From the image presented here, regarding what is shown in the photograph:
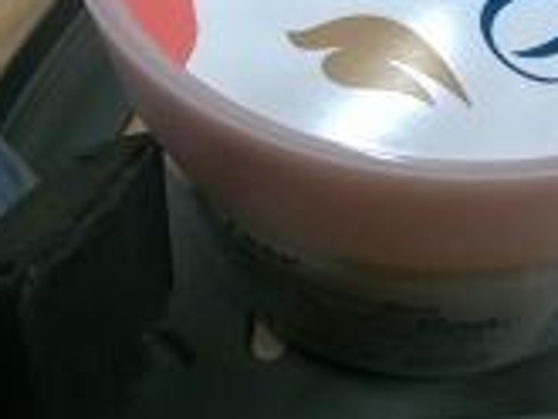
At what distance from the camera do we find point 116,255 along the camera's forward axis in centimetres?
8.1

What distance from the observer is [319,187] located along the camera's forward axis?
68 mm

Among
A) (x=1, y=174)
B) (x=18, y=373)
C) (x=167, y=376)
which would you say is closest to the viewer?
(x=18, y=373)

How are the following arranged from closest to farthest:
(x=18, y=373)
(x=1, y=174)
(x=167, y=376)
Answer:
(x=18, y=373)
(x=1, y=174)
(x=167, y=376)

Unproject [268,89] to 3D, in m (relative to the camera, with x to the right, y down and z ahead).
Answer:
(-0.001, -0.011, 0.069)

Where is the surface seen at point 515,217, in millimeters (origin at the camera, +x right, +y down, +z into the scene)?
(22, 1, 66)

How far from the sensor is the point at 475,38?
68 mm

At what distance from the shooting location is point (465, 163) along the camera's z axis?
2.45 inches

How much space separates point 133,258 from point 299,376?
62 mm

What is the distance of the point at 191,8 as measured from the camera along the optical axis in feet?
0.24

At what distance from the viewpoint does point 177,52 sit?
0.07 meters

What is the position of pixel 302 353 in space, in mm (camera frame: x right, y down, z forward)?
(5, 27, 140)

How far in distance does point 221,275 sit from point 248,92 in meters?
0.08

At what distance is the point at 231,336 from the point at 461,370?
44mm

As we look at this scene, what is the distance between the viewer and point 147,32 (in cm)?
7.3

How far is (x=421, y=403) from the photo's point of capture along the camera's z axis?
5.19 inches

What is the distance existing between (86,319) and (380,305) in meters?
0.03

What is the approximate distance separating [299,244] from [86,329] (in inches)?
0.90

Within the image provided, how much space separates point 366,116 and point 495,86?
1.2 cm

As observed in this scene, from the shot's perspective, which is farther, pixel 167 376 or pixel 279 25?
pixel 167 376

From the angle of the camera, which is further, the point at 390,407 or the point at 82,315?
the point at 390,407

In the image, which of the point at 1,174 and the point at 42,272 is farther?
the point at 1,174

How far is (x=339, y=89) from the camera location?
0.222 feet
